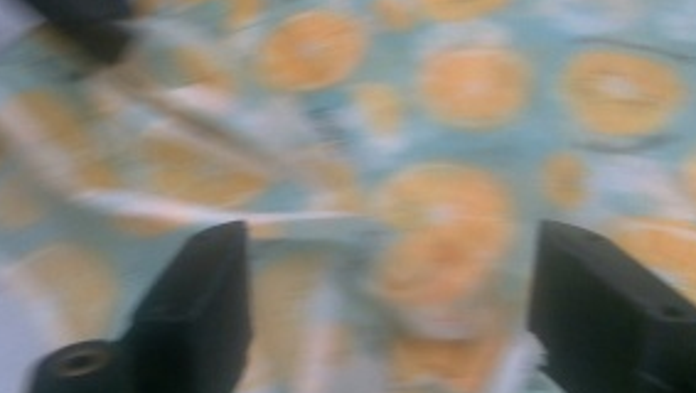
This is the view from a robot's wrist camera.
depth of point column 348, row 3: 10 in
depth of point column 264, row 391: 7 in
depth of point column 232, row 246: 4 in
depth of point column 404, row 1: 10 in
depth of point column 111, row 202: 8 in
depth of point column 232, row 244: 4 in
